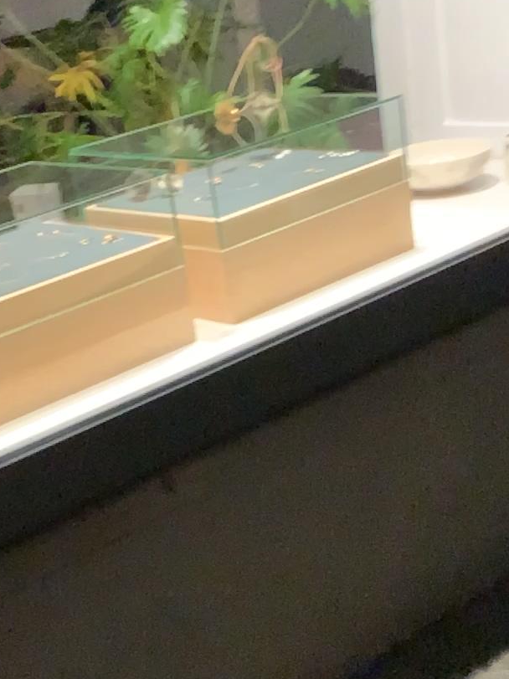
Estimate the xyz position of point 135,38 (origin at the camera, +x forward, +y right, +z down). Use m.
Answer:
(3.15, -0.28, -0.70)

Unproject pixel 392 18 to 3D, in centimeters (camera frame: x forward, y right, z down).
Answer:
(325, 33, -76)

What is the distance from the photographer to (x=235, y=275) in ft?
7.48

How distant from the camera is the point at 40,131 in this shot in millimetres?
3289

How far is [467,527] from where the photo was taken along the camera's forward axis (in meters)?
2.52

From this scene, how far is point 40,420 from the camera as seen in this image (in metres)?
1.99

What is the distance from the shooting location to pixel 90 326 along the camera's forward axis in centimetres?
208

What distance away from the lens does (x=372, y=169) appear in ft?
8.13

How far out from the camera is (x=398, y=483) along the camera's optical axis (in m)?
2.35

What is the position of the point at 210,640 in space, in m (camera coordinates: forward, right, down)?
(2.08, -0.07, 0.47)

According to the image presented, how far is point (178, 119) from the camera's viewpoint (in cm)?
319

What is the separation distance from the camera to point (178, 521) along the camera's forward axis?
200 centimetres
